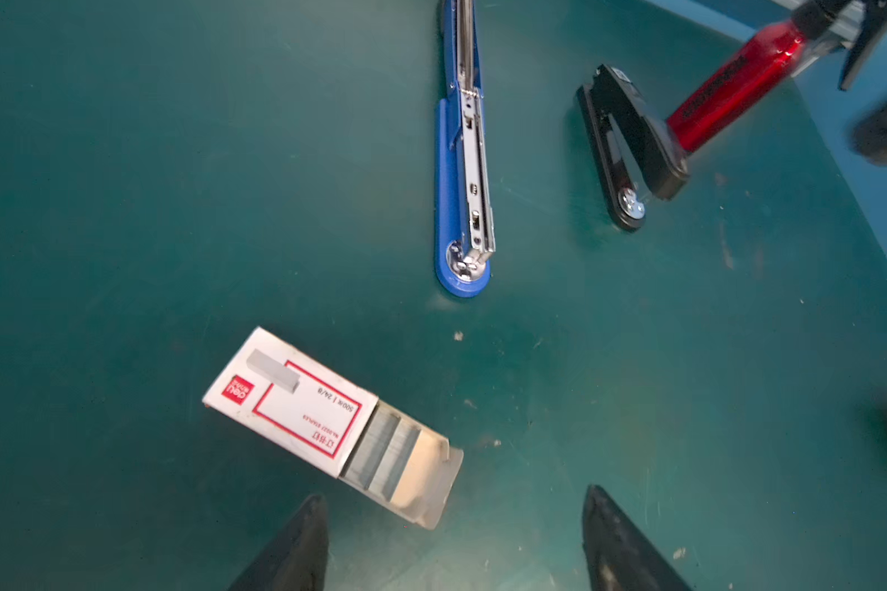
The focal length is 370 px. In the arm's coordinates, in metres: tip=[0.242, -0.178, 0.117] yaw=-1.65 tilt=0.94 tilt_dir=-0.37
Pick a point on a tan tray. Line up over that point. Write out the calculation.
Tan tray: pixel (417, 473)
Where the gripper would land: (373, 483)
Gap right in the image ≈ 0.022 m
Gap up in the image ≈ 0.004 m
Image right, in the arm's axes = (cos(yaw), sin(yaw)) = (cos(-1.65), sin(-1.65)) = (-0.079, -0.997)
Image up, in the arm's axes = (-sin(yaw), cos(yaw)) = (0.997, -0.079)
Move = gap right * image right + gap up * image up = 0.022 * (-0.079, -0.997) + 0.004 * (0.997, -0.079) = (0.002, -0.022) m
New position = tip + move = (0.242, -0.178) + (0.002, -0.022) = (0.244, -0.200) m
Distance to move = sqrt(0.002^2 + (-0.022)^2) = 0.022 m
Lined up before moving (within 0.02 m)? 0.022 >= 0.02, so no
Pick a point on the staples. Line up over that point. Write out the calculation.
Staples: pixel (296, 409)
Where the gripper would land: (373, 483)
Gap right in the image ≈ -0.038 m
Gap up in the image ≈ 0.030 m
Image right, in the arm's axes = (cos(yaw), sin(yaw)) = (cos(-1.65), sin(-1.65)) = (-0.079, -0.997)
Image up, in the arm's axes = (-sin(yaw), cos(yaw)) = (0.997, -0.079)
Move = gap right * image right + gap up * image up = -0.038 * (-0.079, -0.997) + 0.030 * (0.997, -0.079) = (0.033, 0.036) m
New position = tip + move = (0.242, -0.178) + (0.033, 0.036) = (0.275, -0.142) m
Distance to move = sqrt(0.033^2 + 0.036^2) = 0.049 m
Lined up before moving (within 0.02 m)? 0.049 >= 0.02, so no
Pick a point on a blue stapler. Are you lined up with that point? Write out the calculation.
Blue stapler: pixel (463, 154)
Where the gripper would land: (373, 483)
Gap right in the image ≈ 0.040 m
Gap up in the image ≈ 0.179 m
Image right, in the arm's axes = (cos(yaw), sin(yaw)) = (cos(-1.65), sin(-1.65)) = (-0.079, -0.997)
Image up, in the arm's axes = (-sin(yaw), cos(yaw)) = (0.997, -0.079)
Move = gap right * image right + gap up * image up = 0.040 * (-0.079, -0.997) + 0.179 * (0.997, -0.079) = (0.175, -0.054) m
New position = tip + move = (0.242, -0.178) + (0.175, -0.054) = (0.417, -0.232) m
Distance to move = sqrt(0.175^2 + (-0.054)^2) = 0.183 m
Lined up (within 0.02 m)? 0.183 >= 0.02, so no
